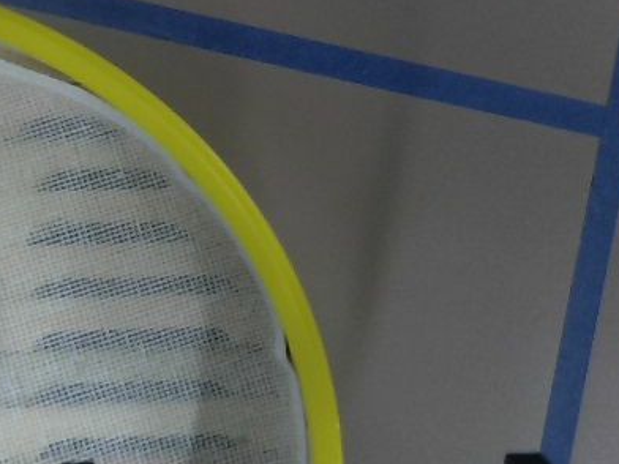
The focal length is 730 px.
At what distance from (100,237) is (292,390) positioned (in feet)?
0.214

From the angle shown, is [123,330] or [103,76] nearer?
[103,76]

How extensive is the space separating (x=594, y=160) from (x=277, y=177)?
97 mm

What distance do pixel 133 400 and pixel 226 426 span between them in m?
0.026

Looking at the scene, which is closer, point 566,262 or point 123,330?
point 123,330

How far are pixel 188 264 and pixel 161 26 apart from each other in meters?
0.072

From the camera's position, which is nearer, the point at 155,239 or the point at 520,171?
the point at 155,239

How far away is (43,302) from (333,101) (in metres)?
0.101

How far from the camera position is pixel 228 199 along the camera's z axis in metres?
0.165

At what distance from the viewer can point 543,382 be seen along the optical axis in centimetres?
22.9

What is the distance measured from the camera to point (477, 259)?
225 mm

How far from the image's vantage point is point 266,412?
0.643 feet

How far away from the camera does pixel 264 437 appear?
0.644 ft

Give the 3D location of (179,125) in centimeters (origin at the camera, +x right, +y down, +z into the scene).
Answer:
(-2.9, -2.4, 15.9)

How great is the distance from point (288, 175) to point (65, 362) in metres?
0.082

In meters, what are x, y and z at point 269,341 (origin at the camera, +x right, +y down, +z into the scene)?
(-0.011, 0.029, 0.195)

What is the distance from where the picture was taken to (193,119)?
21.2 cm

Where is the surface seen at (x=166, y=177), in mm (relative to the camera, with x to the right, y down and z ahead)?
(-37, -14, 189)

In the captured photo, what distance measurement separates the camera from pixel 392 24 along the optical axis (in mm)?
220

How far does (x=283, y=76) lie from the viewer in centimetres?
21.5

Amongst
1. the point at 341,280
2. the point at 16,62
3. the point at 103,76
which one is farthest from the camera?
the point at 341,280

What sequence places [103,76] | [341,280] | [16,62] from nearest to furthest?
1. [103,76]
2. [16,62]
3. [341,280]

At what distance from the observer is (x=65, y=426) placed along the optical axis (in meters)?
0.188
